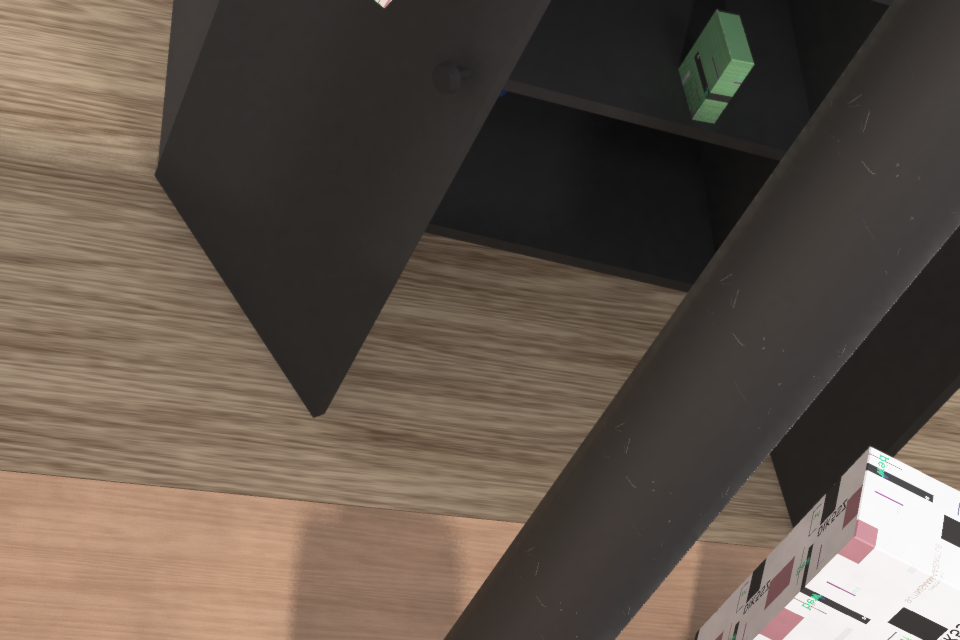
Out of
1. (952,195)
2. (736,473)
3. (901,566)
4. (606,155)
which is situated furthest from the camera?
(606,155)

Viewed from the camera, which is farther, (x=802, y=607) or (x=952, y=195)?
(x=802, y=607)

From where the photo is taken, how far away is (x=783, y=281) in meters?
0.606

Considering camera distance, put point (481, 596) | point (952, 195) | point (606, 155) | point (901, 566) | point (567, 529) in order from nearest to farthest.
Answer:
point (952, 195) < point (567, 529) < point (481, 596) < point (901, 566) < point (606, 155)

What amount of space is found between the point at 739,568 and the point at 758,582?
118 millimetres

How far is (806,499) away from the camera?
2.052m

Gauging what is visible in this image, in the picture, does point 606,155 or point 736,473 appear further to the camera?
point 606,155

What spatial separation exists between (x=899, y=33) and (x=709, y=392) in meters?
0.149

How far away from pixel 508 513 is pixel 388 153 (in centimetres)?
43.1

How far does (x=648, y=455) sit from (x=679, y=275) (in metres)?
1.564

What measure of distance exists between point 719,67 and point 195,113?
0.538m

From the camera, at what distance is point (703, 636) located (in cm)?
114.3

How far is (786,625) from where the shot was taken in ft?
3.386

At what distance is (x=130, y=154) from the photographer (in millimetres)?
2047

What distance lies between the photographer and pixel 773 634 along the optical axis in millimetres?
1040

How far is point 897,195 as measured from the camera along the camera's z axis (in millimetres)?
569

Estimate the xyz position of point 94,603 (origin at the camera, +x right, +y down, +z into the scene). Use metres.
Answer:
(-0.205, 0.151, 1.025)

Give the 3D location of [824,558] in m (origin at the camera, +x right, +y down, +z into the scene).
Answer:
(0.178, 0.124, 0.998)

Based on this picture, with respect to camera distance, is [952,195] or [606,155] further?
[606,155]

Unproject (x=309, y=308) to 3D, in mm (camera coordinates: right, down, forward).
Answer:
(-166, -11, 1873)

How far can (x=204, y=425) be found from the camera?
1.870 m

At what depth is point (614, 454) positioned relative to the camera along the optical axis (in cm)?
68.9

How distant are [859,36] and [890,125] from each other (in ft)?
5.014
